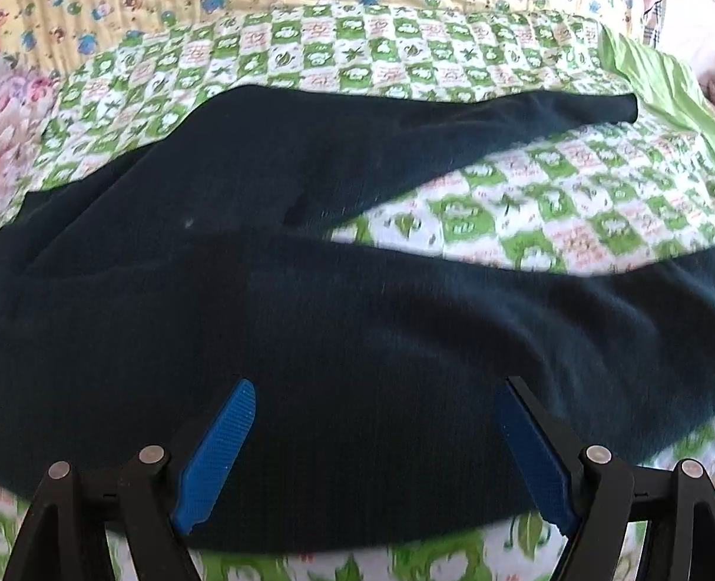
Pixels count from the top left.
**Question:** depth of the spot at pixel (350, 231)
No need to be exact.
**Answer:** 22 cm

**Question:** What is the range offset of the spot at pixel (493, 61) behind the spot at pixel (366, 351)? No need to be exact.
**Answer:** 25 cm

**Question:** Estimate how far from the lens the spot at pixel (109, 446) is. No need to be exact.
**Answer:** 14 cm

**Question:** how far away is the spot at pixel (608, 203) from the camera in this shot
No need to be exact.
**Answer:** 24 cm

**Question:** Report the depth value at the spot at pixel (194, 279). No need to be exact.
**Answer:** 19 cm

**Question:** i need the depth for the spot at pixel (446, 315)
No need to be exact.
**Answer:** 18 cm

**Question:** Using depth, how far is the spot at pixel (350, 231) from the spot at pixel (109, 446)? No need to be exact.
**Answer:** 18 cm

